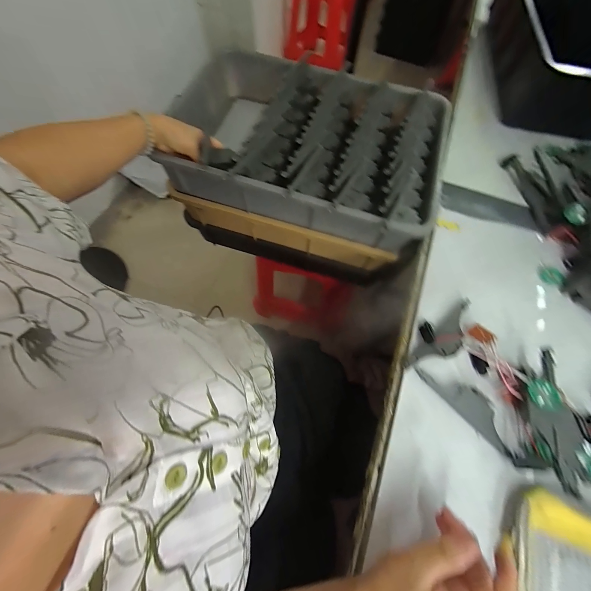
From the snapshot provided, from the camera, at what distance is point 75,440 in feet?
0.369

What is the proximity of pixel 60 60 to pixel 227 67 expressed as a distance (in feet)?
1.366

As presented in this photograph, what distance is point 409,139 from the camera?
0.463 meters

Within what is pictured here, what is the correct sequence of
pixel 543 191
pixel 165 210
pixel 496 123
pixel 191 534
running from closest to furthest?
pixel 191 534 < pixel 543 191 < pixel 496 123 < pixel 165 210

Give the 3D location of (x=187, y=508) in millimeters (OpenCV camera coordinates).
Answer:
(-66, 130, 151)

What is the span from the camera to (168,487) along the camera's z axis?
145mm

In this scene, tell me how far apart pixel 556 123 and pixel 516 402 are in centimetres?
62.6

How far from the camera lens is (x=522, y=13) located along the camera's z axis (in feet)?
1.689

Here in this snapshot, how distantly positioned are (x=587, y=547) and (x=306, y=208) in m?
0.532

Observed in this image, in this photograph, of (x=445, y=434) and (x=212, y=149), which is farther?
(x=212, y=149)

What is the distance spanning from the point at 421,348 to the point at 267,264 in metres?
0.554

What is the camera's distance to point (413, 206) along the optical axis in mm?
431

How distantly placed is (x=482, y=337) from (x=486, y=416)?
3.79 inches

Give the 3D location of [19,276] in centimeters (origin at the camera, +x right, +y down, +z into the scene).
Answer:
(-15.7, -1.1, 14.2)

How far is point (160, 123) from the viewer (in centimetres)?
39.3

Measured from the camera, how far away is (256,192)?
429 mm

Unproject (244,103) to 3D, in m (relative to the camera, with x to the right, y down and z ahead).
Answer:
(-0.136, -0.510, 0.661)

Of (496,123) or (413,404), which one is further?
(496,123)

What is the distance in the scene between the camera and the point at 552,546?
26.5cm

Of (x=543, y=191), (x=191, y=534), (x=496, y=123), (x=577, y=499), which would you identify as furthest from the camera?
(x=496, y=123)

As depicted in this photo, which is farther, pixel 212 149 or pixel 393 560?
pixel 212 149

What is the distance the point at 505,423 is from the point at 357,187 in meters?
0.397

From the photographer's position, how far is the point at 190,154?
1.437 ft
